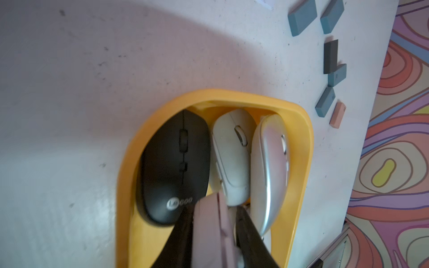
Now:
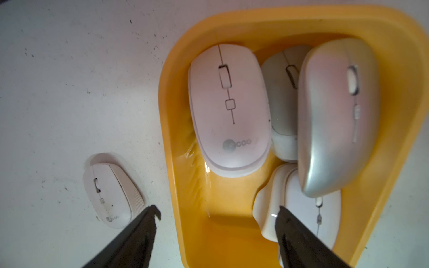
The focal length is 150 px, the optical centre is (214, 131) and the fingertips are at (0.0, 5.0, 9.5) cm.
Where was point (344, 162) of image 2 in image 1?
[280, 203]
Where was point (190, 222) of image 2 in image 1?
out of view
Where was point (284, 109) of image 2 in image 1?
[237, 165]
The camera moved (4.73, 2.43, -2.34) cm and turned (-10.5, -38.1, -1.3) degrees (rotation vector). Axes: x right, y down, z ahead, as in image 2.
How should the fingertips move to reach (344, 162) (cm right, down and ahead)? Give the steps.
In image 1: (280, 203)
Lens distortion: small
With the camera's turn undone = (280, 203) rotated by (10.5, 38.1, 1.3) degrees = (464, 219)
Parallax in x = 464 - 344 = 120 px
Pixels from centre = 464 - 214 = 250 px
Depth = (focal length * move right - pixels from centre * move ahead) / parallax = (150 * 4.73 - 250 * (-2.34)) / 120 = (709.5 - (-585)) / 120 = 1294.5 / 120 = 10.8 cm
Right of the camera ≈ 9.4 cm
Down from the camera ≈ 2.0 cm
From the fingertips = (right, down, depth) - fingertips = (9.4, 2.0, 10.8) - (0.0, 5.0, 9.5) = (9.4, -3.0, 1.3) cm
Would the fingertips close on that exact spot? no
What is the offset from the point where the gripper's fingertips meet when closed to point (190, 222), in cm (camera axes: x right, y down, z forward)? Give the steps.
In image 1: out of view, so can't triangulate
Depth ≈ 16.3 cm
Right of the camera ≈ -2.6 cm
Down from the camera ≈ 9.2 cm
From the fingertips = (right, down, depth) - fingertips = (-2.6, 9.2, 16.3) - (0.0, 5.0, 9.5) = (-2.6, 4.2, 6.8) cm
Would the fingertips close on that exact spot? no
